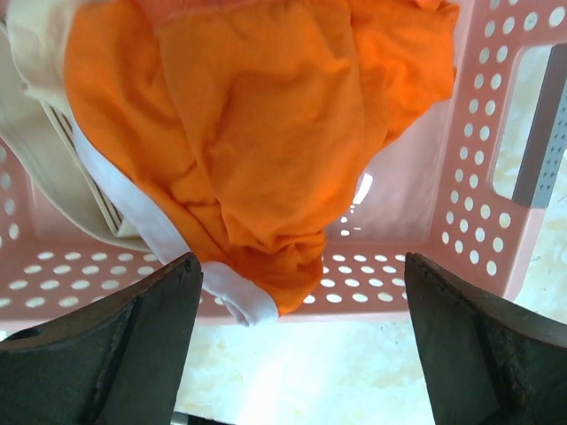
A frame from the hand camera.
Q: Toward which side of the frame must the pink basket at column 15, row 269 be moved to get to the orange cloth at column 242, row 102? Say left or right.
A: Right.
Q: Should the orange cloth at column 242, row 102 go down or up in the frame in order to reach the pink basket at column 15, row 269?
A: Down.
